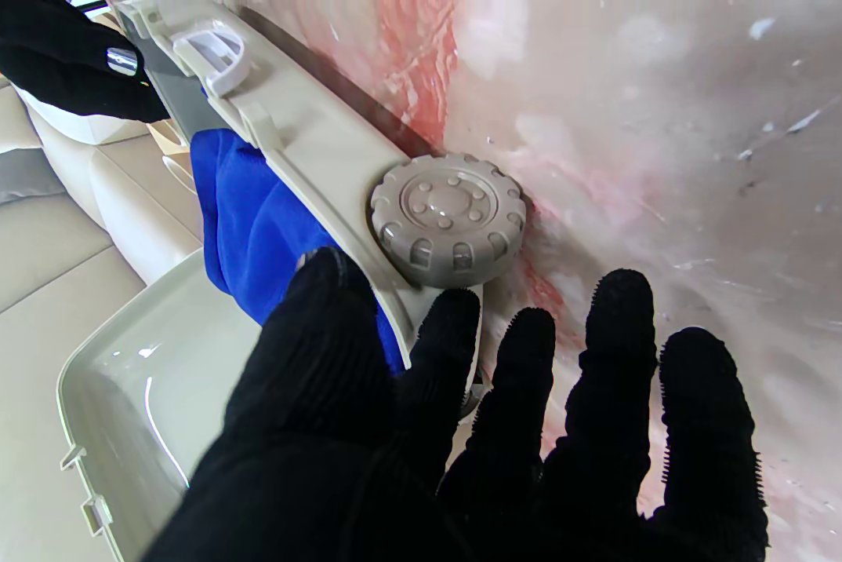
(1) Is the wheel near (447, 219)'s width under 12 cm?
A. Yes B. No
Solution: A
